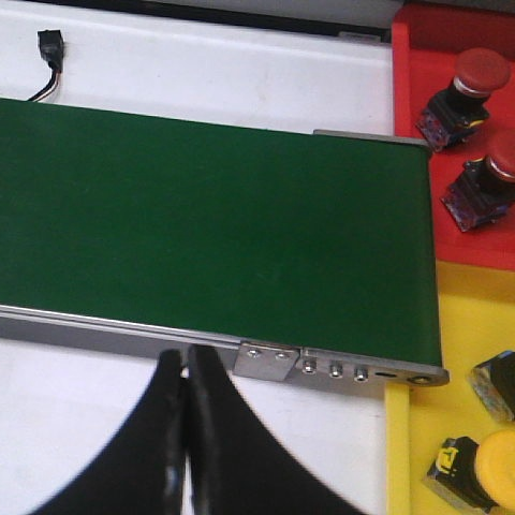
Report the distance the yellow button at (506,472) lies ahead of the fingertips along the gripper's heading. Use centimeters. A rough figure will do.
Roughly 10 cm
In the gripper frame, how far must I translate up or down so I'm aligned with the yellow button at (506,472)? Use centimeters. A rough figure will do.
Down: 12 cm
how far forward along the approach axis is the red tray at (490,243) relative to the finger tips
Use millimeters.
Roughly 272 mm
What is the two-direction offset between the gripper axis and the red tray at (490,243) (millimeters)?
Right: 220 mm and down: 65 mm
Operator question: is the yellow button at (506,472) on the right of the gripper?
Yes
